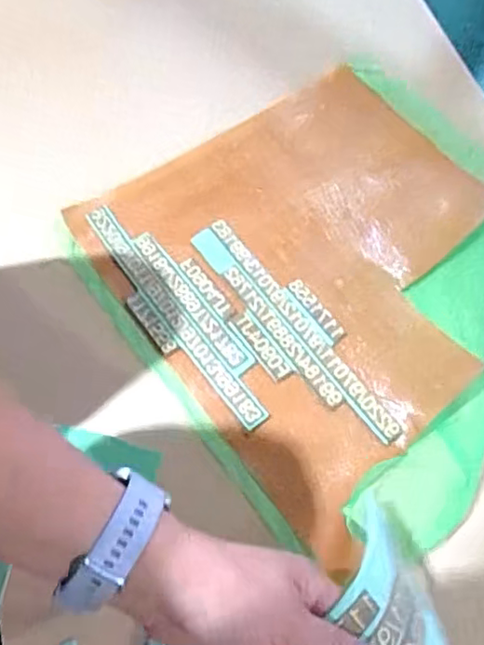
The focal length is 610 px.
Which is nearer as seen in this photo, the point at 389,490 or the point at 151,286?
the point at 389,490

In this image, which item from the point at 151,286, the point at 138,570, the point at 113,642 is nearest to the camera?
the point at 138,570

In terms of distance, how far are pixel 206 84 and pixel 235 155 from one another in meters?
0.300

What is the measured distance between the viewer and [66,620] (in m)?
0.428

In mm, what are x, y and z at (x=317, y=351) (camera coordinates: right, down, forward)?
(63, 24, 502)

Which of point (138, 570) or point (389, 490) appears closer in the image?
point (138, 570)

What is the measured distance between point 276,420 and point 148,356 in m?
0.122

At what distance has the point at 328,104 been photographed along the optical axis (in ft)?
2.019

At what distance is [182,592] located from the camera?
27.2 cm

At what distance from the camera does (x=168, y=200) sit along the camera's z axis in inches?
23.31

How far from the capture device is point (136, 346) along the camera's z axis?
0.522 m

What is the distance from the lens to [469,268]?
518mm

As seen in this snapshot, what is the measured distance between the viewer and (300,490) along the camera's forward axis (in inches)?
17.90

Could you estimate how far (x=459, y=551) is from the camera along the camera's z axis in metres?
0.428

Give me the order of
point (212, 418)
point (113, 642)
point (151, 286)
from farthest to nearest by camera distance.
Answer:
point (151, 286)
point (212, 418)
point (113, 642)

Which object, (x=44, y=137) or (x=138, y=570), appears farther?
(x=44, y=137)

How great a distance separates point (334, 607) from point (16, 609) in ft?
0.810

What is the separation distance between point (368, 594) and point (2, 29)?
2.556 ft

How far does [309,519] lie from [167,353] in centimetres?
17.9

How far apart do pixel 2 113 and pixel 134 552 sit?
2.585 ft

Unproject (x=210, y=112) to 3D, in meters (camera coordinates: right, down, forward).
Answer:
(-0.041, -0.290, 0.870)

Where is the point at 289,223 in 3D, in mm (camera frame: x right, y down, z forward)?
(45, -89, 562)

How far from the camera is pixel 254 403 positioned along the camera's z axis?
486 mm
